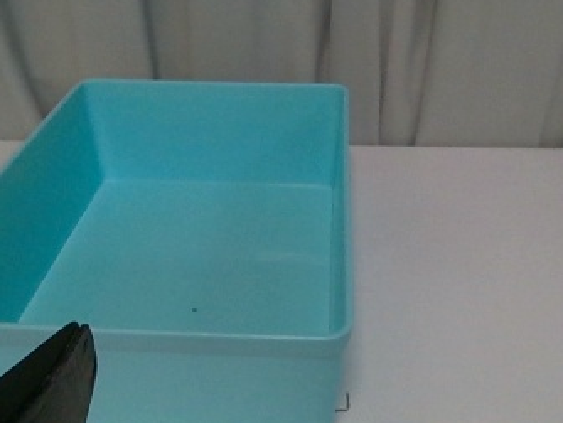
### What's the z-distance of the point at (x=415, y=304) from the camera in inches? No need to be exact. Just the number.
19

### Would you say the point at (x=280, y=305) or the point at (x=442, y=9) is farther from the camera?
point at (x=442, y=9)

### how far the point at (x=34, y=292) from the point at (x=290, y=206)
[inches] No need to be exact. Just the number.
9

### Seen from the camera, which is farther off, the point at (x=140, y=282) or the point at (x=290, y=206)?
point at (x=290, y=206)

